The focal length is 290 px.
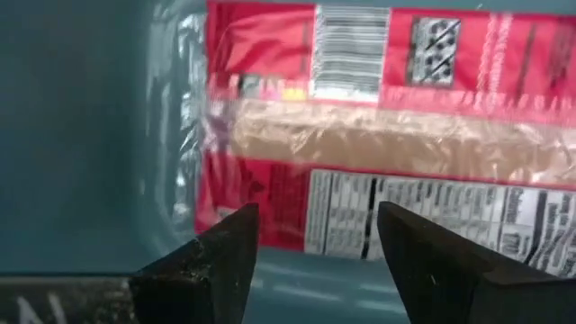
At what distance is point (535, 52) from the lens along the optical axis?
4.27 inches

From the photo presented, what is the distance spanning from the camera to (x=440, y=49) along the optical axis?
113 mm

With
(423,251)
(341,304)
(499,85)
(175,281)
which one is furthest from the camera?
(341,304)

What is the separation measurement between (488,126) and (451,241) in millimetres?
66

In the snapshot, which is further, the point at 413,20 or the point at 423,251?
the point at 413,20

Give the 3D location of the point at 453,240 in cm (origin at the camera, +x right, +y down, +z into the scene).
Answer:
(4.1, 1.9, 7.2)

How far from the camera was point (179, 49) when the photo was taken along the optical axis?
5.16 inches

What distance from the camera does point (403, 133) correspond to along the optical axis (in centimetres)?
11.8

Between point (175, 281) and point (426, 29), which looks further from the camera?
point (426, 29)

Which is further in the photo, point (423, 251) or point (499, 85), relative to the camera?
point (499, 85)

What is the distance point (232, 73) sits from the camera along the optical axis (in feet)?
0.408

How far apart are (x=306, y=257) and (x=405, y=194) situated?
5.1 centimetres

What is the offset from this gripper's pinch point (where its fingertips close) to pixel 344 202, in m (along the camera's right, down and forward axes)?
(0.013, -0.002, 0.015)

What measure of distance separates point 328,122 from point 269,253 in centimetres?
6.5

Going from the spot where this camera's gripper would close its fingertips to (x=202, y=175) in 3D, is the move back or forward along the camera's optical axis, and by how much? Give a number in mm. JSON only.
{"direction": "forward", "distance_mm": 22}

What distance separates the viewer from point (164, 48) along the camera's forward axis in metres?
0.132

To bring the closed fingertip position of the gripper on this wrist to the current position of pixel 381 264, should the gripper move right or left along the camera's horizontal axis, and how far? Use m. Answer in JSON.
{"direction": "right", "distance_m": 0.030}

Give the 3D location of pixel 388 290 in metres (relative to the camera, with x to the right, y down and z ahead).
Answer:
(0.044, 0.056, 0.129)

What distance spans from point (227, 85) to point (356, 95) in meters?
0.055

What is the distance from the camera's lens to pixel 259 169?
0.417 feet

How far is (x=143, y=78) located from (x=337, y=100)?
8.8 cm

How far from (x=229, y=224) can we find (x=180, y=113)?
73 millimetres

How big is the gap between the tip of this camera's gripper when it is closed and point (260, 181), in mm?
31

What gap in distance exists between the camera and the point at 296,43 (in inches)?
4.72

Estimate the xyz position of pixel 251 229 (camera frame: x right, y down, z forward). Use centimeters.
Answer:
(-1.1, 2.0, 8.9)

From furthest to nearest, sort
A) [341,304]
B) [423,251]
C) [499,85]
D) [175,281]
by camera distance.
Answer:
1. [341,304]
2. [499,85]
3. [423,251]
4. [175,281]

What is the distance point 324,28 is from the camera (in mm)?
118
